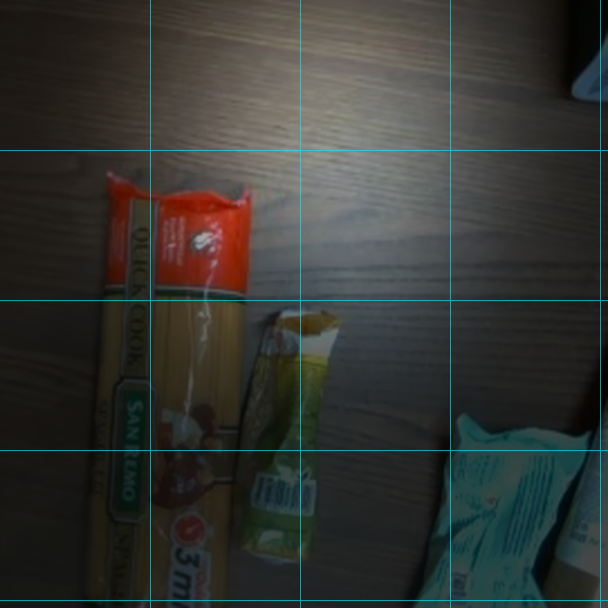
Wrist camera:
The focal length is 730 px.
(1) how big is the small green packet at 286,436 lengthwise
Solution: Roughly 13.8 centimeters at its longest.
